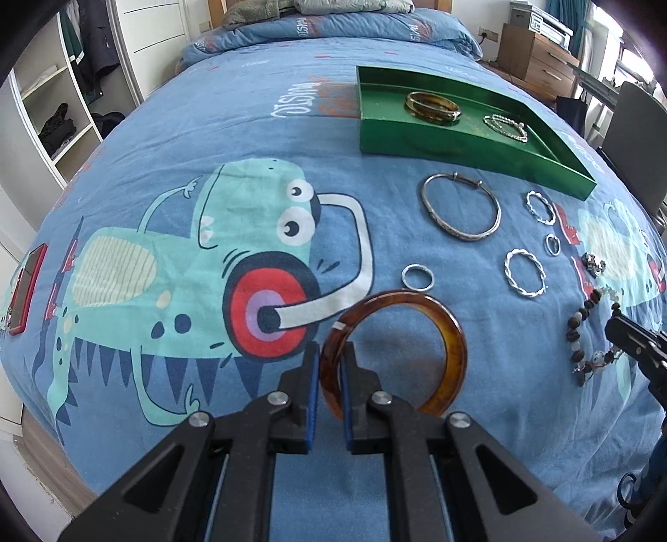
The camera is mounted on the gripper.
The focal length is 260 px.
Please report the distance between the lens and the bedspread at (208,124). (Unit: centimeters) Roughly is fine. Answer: 27 cm
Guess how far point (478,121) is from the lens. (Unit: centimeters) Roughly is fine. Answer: 25 cm
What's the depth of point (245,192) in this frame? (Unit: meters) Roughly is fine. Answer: 0.19 m
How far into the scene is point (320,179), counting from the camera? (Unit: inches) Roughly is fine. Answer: 8 in
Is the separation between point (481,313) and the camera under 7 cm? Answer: No
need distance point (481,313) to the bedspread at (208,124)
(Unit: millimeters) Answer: 371 mm
